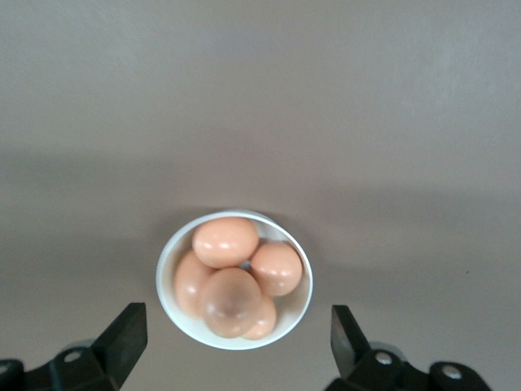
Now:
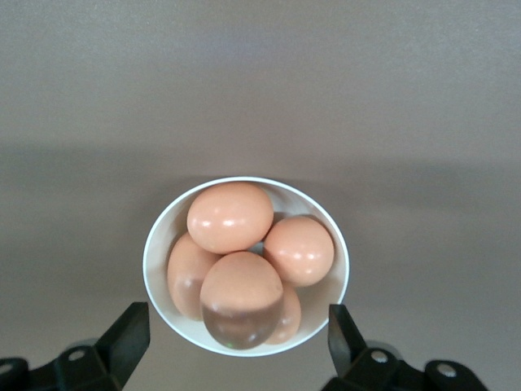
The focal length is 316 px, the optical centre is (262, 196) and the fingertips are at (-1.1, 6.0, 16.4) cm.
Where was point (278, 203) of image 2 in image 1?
[263, 231]
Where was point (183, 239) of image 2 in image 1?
[189, 254]
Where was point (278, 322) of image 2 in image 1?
[256, 323]
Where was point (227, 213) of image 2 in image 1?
[223, 239]
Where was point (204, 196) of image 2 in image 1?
[207, 226]
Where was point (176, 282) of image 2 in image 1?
[181, 287]
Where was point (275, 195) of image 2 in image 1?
[261, 225]
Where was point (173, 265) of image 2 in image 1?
[180, 273]
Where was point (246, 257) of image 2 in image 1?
[235, 272]
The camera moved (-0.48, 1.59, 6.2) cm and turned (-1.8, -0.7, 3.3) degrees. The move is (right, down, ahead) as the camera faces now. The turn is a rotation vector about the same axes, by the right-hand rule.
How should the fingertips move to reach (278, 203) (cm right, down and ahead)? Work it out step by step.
Match in image 1: (263, 231)
Lens distortion: small
Without the rotation = (263, 231) rotated by (1.8, 0.7, -3.3) degrees = (269, 221)
Disparity in y = 221 - 203 = 18 px
Pixels from centre = 221 - 196 = 25 px
Depth = (focal length * move down - pixels from centre * move ahead) / disparity = (316 * 1.59 - 25 * 6.2) / 18 = (502.44 - 155) / 18 = 347.44 / 18 = 19.3 cm
Right of the camera = (x - centre x) * depth / focal length = (278 - 262) * 19.3 / 316 = 1.0 cm
Down from the camera = (y - centre y) * depth / focal length = (203 - 196) * 19.3 / 316 = 0.4 cm
Offset = (right, down, depth) - fingertips = (1.0, 0.4, 19.3) - (-1.1, 6.0, 16.4) = (2.1, -5.6, 2.9) cm
Is that point where the fingertips would close? no
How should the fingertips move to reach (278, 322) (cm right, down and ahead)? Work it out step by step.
Match in image 1: (256, 323)
Lens distortion: small
Without the rotation = (256, 323) rotated by (1.8, 0.7, -3.3) degrees = (267, 312)
Disparity in x = 267 - 278 = -11 px
Pixels from centre = 267 - 262 = 5 px
Depth = (focal length * move right - pixels from centre * move ahead) / disparity = (316 * (-0.48) - 5 * 6.2) / (-11) = (-151.68 - 31) / (-11) = -182.68 / (-11) = 16.6 cm
Right of the camera = (x - centre x) * depth / focal length = (278 - 262) * 16.6 / 316 = 0.8 cm
Down from the camera = (y - centre y) * depth / focal length = (322 - 196) * 16.6 / 316 = 6.6 cm
Offset = (right, down, depth) - fingertips = (0.8, 6.6, 16.6) - (-1.1, 6.0, 16.4) = (1.9, 0.6, 0.2) cm
Is that point where the fingertips would close? yes
